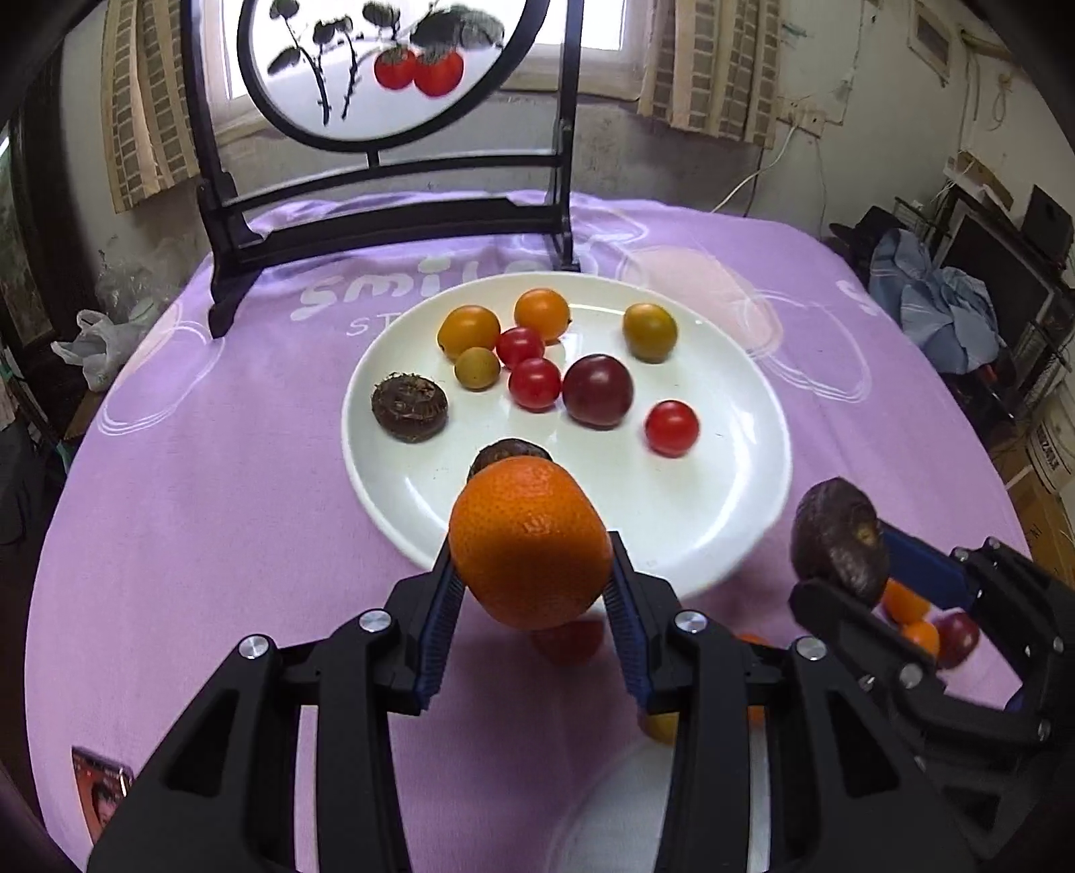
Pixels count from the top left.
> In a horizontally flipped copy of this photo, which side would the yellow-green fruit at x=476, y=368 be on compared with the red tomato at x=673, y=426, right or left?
right
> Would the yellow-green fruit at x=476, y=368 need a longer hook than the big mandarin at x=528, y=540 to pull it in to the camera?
yes
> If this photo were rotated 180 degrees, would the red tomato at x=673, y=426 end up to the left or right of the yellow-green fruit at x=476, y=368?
left
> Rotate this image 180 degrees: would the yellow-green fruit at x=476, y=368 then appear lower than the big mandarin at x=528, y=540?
yes
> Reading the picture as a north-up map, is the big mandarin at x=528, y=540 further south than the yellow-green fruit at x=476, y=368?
yes
